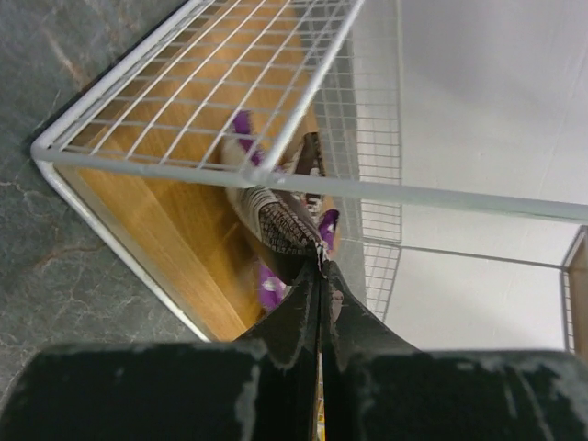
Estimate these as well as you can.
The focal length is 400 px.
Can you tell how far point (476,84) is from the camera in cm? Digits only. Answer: 43.4
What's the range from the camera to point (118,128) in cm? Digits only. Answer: 15.2
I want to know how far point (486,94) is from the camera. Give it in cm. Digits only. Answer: 43.7
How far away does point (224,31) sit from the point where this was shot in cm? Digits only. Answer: 20.3
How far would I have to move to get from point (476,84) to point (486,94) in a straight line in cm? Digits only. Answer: 1.7
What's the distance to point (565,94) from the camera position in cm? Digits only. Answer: 40.8
